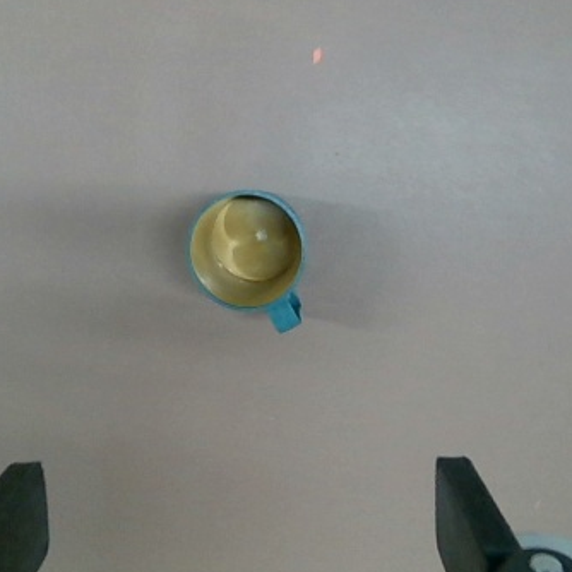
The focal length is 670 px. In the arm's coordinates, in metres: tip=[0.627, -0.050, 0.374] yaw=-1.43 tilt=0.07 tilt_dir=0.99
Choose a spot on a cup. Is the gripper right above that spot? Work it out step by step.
Cup: at (244, 252)
Spot straight below the gripper: (292, 278)
Error right in the picture ≈ -0.038 m
Error up in the picture ≈ 0.018 m
Picture right, in the arm's axes = (cos(yaw), sin(yaw)) = (cos(-1.43), sin(-1.43)) = (0.140, -0.990)
Picture up, in the arm's axes = (-sin(yaw), cos(yaw)) = (0.990, 0.140)
Move = error right × picture right + error up × picture up = -0.038 × (0.140, -0.990) + 0.018 × (0.990, 0.140) = (0.012, 0.040) m
Target = tip + move = (0.627, -0.050) + (0.012, 0.040) = (0.639, -0.010) m
Distance to move = √(0.012² + 0.040²) = 0.042 m
Lined up (within 0.02 m)? 0.042 ≥ 0.02, so no
